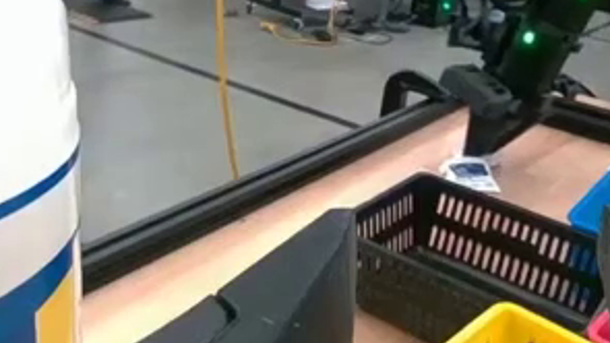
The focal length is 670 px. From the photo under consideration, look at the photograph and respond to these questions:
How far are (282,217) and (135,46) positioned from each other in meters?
3.272

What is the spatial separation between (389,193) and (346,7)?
12.890 feet

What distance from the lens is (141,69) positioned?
3357 mm

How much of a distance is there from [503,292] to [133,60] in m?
3.240

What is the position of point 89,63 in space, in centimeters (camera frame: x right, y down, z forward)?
(-100.6, -52.6, 334.9)

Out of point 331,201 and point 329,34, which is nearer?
point 331,201

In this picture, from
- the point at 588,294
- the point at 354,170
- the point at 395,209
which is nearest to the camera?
the point at 588,294

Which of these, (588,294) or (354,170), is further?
(354,170)

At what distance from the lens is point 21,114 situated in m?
0.137

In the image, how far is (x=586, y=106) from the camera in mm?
773

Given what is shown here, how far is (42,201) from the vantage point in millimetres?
143

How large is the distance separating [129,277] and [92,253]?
26mm

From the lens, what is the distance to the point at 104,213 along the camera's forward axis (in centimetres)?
208.5

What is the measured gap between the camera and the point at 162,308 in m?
0.402

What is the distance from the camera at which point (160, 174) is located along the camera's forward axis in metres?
2.352

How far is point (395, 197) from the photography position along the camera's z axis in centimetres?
44.1

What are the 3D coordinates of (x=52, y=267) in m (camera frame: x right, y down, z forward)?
(-0.051, 0.019, 0.151)

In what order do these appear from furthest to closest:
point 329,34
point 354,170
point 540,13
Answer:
point 329,34, point 354,170, point 540,13

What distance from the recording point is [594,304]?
1.317ft

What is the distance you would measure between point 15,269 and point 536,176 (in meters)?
0.549

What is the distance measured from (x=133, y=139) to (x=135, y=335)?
227.9 centimetres

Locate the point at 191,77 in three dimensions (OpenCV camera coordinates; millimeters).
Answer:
(-528, -455, 3295)
